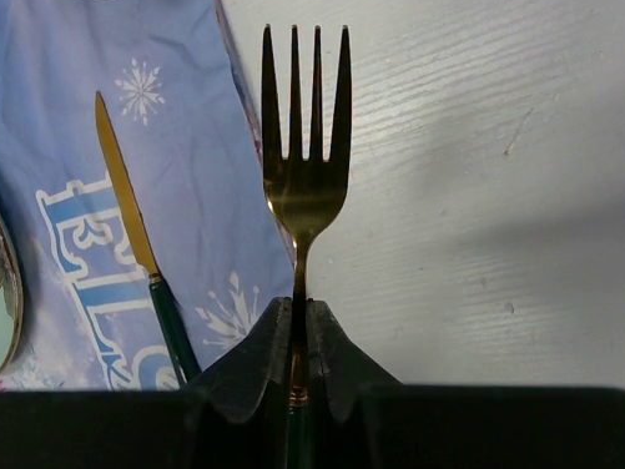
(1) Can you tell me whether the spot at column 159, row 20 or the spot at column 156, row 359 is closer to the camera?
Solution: the spot at column 159, row 20
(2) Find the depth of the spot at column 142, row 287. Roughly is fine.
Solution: ~300 mm
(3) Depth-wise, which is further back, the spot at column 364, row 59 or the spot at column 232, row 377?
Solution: the spot at column 364, row 59
